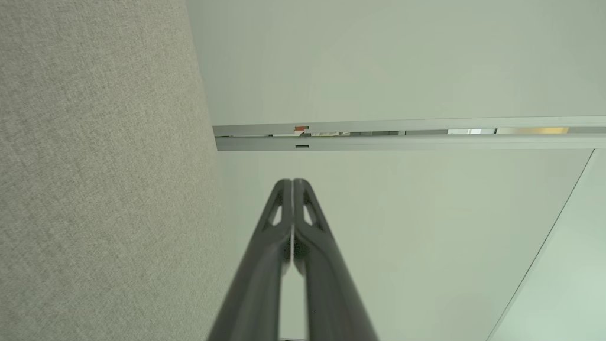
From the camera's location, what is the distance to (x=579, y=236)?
37.01 inches

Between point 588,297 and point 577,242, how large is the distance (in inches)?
14.06

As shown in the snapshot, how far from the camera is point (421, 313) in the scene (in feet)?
3.761

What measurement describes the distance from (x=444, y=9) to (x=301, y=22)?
0.296m

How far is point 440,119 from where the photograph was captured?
73.2 centimetres

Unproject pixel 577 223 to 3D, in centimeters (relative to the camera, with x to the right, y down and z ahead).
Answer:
(85.4, 16.6, 90.9)

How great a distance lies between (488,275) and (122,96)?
1219 millimetres

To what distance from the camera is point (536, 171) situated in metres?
0.809

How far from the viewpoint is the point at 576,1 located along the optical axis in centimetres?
59.8

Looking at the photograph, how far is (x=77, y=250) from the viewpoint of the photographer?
0.170 meters

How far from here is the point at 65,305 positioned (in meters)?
0.161

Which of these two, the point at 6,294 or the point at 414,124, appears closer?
the point at 6,294

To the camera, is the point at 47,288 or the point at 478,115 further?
the point at 478,115

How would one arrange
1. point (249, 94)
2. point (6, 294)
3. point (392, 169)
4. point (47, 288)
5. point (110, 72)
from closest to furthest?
point (6, 294) < point (47, 288) < point (110, 72) < point (249, 94) < point (392, 169)

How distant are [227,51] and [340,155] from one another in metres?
0.382

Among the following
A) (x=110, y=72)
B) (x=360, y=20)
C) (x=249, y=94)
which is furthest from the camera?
(x=249, y=94)

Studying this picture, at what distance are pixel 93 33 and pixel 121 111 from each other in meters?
0.056

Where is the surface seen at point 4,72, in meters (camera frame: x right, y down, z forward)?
(-0.148, -0.049, 0.127)

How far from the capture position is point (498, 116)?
73.1 centimetres

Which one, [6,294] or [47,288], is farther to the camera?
[47,288]

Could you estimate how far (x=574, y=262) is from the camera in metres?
1.002

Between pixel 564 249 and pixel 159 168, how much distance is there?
1251 millimetres

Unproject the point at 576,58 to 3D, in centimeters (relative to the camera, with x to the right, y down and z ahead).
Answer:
(61.9, -25.5, 65.9)
